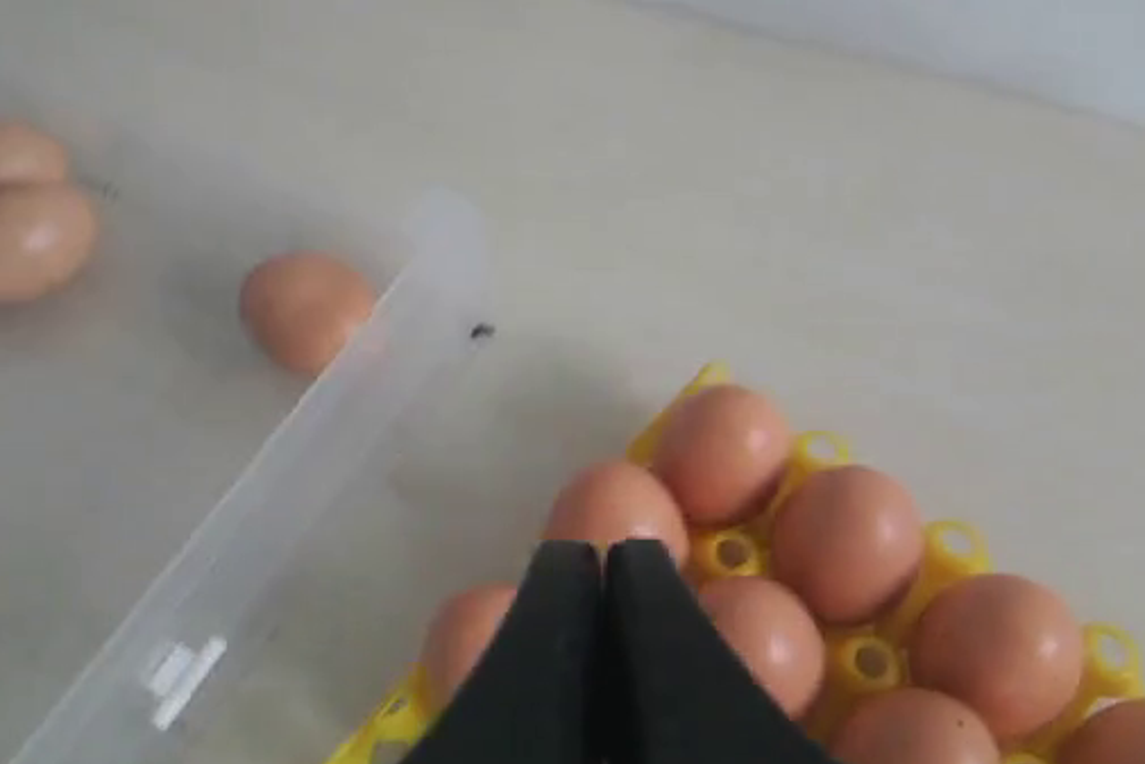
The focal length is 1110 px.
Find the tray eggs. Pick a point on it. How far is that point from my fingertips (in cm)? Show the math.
Where the fingertips would meet: pixel (600, 629), depth ≈ 12.0 cm
Tray eggs: pixel (844, 536), depth ≈ 30.9 cm
Forward = object depth - fingertip depth = 30.9 - 12.0 = 18.9 cm
Right of the fingertips ≈ 7.0 cm
Down from the fingertips ≈ 2.7 cm
Distance = sqrt(forward^2 + right^2 + down^2) = sqrt(18.9^2 + 7.0^2 + 2.7^2) = 20.3 cm
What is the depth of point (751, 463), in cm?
32.8
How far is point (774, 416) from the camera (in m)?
0.337
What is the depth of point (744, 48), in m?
0.519
